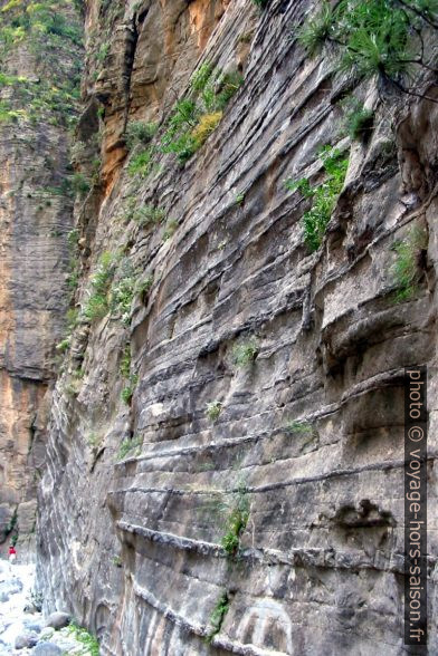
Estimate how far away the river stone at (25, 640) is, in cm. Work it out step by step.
Edges: (14, 641), (37, 641)
True size ~ 37.4 cm
Size in the image = 37 - 14 = 23 px
Focal length ~ 660 px
Depth = focal length * true size / size in the image = 660 * 37.4 / 23 = 1073.2 cm
